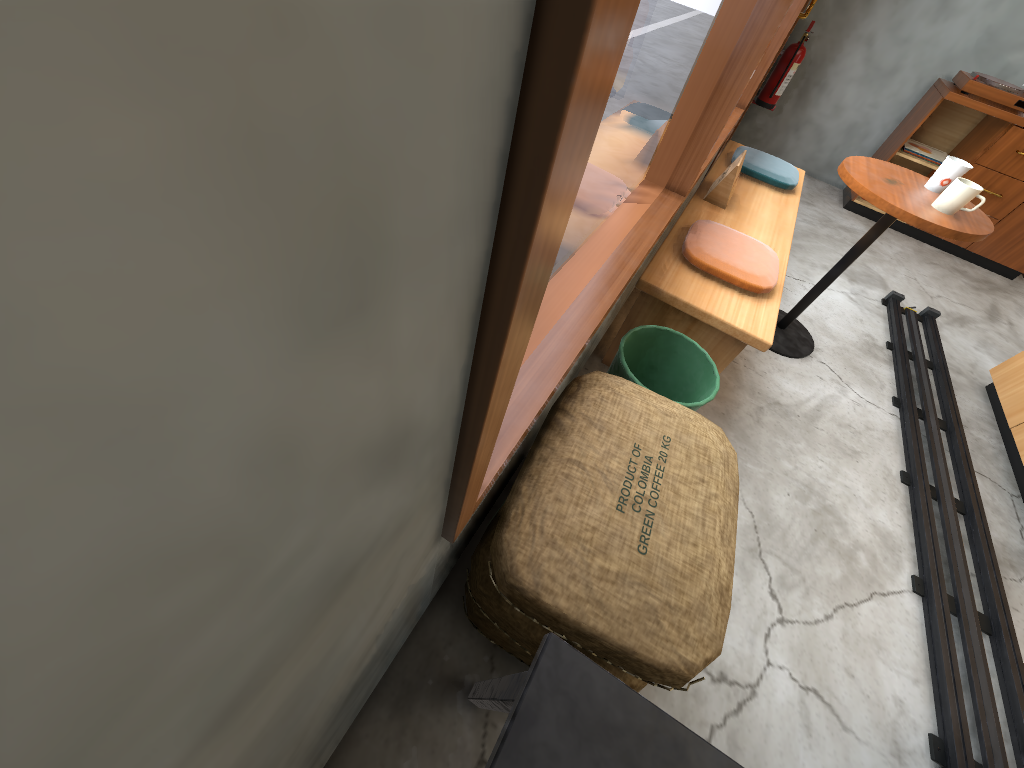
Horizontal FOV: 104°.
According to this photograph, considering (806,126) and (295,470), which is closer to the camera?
(295,470)

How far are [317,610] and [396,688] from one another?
2.742 ft

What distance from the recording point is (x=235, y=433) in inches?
4.48

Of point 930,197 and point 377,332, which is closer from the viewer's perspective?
point 377,332

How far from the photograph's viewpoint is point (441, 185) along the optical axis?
0.455ft

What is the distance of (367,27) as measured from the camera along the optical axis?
8.6cm

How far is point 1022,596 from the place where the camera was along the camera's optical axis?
1346 mm

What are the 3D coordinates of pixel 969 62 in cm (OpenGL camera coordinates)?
(303.7, 213.5, -269.1)

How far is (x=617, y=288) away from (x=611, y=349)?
2.126ft

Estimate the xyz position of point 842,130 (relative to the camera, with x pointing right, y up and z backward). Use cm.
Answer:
(260.3, 199.6, -319.2)

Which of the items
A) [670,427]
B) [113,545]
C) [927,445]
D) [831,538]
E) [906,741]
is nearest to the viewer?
[113,545]

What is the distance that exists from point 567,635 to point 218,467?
0.66 meters

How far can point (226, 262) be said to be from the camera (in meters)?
0.09

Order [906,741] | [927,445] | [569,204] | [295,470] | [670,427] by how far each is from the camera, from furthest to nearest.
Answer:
[927,445]
[906,741]
[670,427]
[569,204]
[295,470]

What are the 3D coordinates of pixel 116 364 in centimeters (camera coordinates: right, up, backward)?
(-7.5, 0.4, -7.7)

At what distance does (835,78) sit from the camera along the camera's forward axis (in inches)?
119.53

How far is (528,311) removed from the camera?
0.835 ft

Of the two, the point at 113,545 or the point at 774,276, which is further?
the point at 774,276

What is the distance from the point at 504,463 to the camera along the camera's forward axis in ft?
2.04

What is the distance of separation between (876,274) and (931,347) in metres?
0.67

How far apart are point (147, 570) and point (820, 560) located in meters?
1.67

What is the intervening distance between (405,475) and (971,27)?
14.701 feet

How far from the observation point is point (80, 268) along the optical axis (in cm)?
6.5
